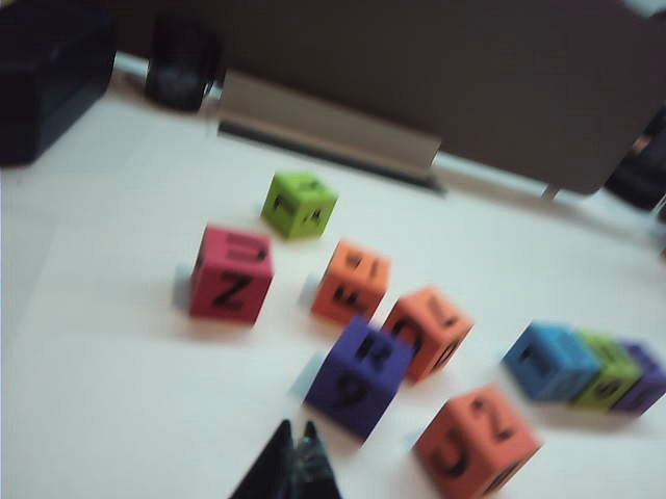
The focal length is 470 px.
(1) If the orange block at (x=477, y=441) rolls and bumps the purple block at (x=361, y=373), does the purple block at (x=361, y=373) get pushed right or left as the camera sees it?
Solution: left
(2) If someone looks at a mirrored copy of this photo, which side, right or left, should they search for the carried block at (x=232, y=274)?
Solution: right
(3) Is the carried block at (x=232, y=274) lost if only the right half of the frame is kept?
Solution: yes
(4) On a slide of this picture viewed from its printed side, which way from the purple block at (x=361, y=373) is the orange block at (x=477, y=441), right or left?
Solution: right
